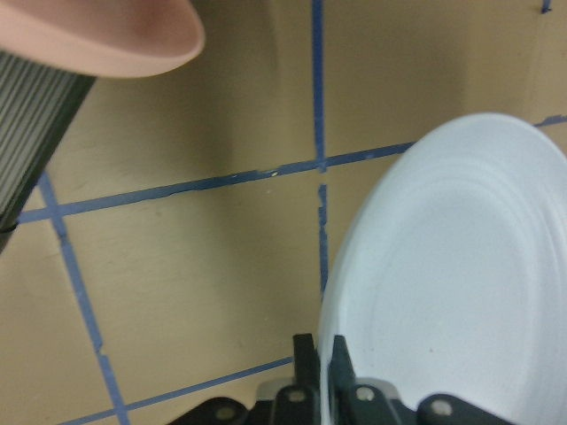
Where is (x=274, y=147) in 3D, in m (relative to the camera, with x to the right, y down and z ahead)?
(-0.011, -0.062, 0.379)

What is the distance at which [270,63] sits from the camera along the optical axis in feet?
1.142

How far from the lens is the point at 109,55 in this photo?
0.535 ft

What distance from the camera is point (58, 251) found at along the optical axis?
357 millimetres

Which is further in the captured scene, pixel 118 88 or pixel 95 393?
pixel 95 393

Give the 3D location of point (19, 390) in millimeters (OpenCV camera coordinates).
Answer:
(-261, 173, 400)

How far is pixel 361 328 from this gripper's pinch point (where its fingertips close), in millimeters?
24

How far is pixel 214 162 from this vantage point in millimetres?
368

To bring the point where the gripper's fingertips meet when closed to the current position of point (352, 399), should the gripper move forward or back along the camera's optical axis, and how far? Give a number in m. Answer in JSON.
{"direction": "back", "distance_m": 0.049}

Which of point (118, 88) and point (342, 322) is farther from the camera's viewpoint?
point (118, 88)

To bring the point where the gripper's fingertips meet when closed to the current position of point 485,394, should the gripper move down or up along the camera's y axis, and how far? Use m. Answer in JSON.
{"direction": "down", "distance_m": 0.041}

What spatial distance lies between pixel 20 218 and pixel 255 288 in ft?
0.735

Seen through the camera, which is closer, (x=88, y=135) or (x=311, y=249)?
(x=88, y=135)

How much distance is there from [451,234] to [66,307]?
1.136ft

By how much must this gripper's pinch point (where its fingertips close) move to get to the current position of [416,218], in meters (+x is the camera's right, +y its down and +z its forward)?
(0.045, -0.056, 0.021)

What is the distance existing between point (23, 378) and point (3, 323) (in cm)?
6.7

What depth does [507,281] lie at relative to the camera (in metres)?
0.219

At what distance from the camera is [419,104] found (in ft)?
1.335

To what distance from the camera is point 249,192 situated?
39.0 centimetres

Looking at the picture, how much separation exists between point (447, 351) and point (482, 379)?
0.037m

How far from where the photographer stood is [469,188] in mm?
191

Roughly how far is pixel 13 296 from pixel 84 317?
0.062 metres

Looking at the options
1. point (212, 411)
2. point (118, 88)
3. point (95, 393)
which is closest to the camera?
point (212, 411)

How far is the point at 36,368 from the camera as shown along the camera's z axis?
1.299ft

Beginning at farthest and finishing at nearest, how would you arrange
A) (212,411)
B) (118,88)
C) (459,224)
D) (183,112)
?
(183,112), (118,88), (459,224), (212,411)

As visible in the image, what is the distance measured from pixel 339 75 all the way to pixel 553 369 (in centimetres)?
27.5

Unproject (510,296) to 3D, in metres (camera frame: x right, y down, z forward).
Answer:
(0.122, 0.045, 0.222)
